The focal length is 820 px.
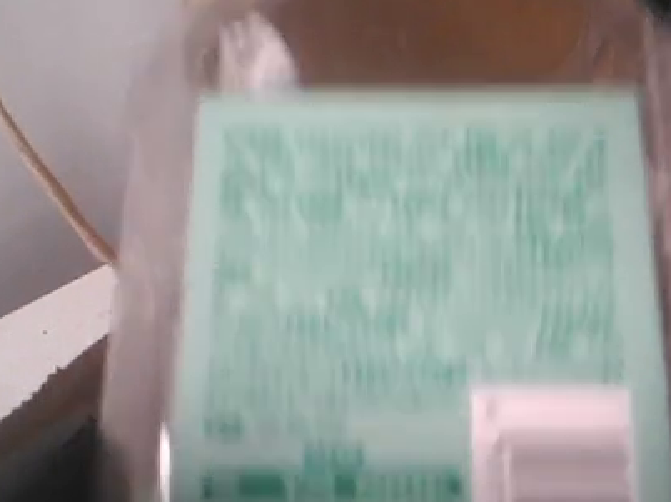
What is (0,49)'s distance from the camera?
1.846 feet

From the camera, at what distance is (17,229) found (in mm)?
640

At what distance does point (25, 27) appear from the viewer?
22.42 inches

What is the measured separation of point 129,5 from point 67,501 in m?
0.576

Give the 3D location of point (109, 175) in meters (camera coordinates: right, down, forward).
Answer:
(-0.183, -0.061, 0.689)

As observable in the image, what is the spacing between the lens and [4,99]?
58.2 cm

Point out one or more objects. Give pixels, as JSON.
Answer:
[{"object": "jar", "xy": [406, 307]}]

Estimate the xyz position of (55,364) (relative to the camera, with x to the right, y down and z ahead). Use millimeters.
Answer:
(-172, 71, 529)

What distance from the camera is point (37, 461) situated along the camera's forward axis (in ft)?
0.334

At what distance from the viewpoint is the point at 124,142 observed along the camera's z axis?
68.6 centimetres

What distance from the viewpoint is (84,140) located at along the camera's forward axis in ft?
2.140

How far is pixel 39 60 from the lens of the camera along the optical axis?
0.589m
